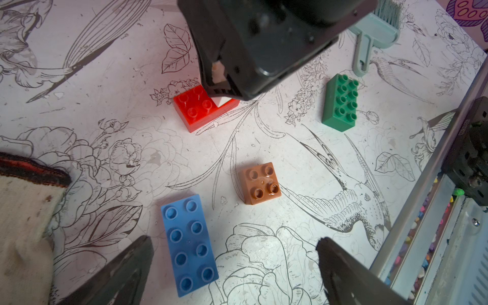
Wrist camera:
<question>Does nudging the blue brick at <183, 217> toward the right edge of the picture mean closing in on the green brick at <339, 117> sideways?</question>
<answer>yes</answer>
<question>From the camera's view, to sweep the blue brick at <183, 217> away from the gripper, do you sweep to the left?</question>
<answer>yes</answer>
